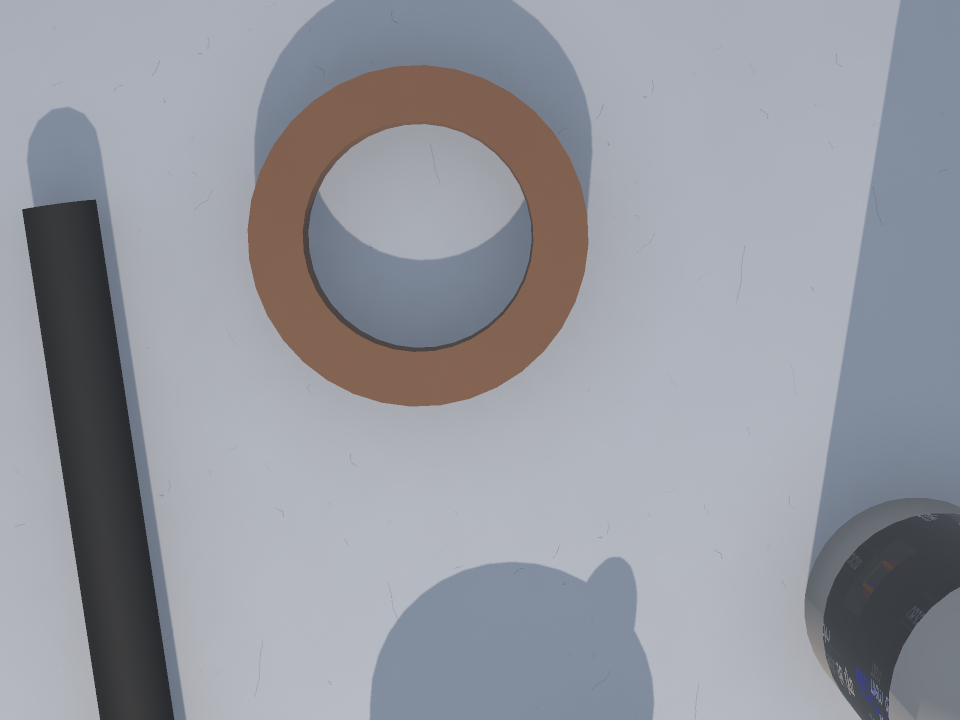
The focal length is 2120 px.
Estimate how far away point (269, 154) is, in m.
0.697
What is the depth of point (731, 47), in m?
0.719
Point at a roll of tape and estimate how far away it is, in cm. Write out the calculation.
Location: (300, 285)
Opposite edges: (418, 65), (418, 405)
Apparent size = 405 - 65 = 340 px
Real size ~ 11.2 cm
Depth = focal length * real size / apparent size = 2120 * 11.2 / 340 = 69.8 cm
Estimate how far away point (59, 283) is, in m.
0.698
